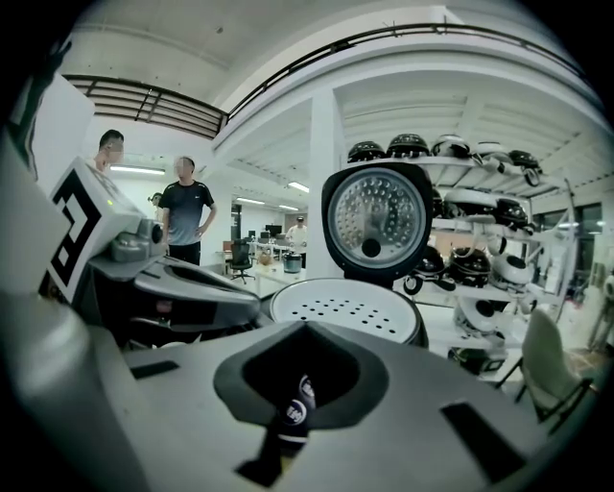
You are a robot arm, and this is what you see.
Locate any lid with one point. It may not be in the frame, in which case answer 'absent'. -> (376, 221)
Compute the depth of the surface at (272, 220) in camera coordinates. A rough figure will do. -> 6257 millimetres
